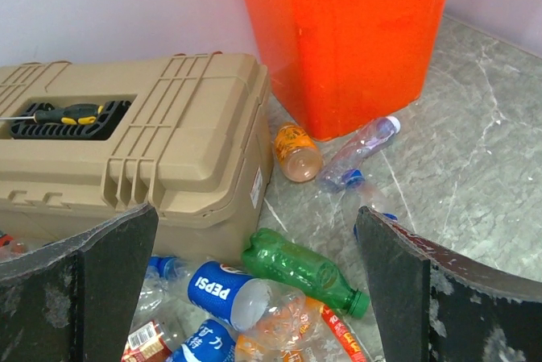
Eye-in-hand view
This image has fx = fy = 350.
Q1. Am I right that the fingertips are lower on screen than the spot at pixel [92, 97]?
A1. Yes.

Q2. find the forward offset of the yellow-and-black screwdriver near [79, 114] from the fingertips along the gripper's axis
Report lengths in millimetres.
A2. 227mm.

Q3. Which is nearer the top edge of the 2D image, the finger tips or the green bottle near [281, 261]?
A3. The finger tips.

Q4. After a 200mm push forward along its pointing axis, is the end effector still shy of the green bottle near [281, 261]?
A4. No.

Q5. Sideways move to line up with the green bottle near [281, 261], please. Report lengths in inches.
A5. 0.8in right.

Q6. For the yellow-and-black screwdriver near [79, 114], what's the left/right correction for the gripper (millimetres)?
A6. 221mm left.

